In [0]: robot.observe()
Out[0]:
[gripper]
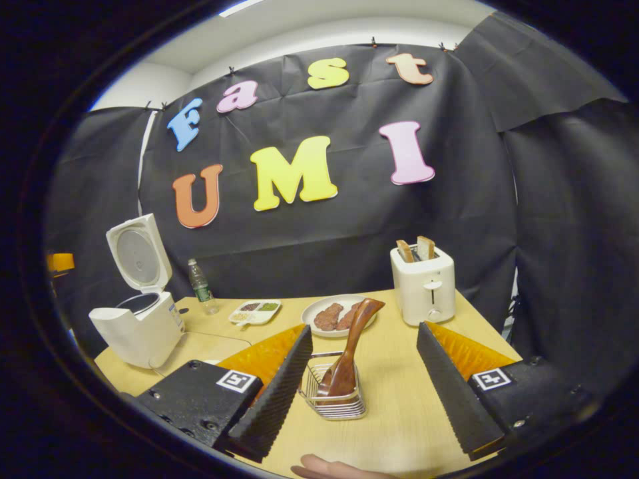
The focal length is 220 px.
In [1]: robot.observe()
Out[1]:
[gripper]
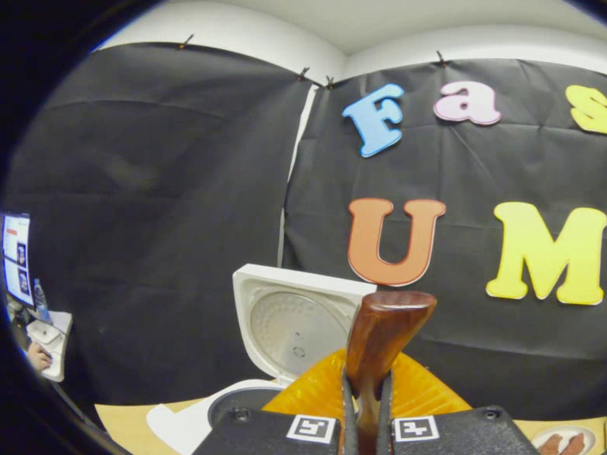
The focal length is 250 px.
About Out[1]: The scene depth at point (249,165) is 95.6 cm.
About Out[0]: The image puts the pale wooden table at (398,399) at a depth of 21.8 cm.
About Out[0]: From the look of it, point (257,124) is 85.3 cm from the camera.
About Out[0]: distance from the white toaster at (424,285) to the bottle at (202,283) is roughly 70.1 cm
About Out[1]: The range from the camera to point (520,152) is 51.7 cm.
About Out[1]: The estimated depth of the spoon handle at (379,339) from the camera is 8.3 cm.
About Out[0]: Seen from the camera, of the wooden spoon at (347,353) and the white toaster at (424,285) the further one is the white toaster.
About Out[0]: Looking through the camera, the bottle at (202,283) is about 67.0 cm away.
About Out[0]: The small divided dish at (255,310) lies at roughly 66.0 cm from the camera.
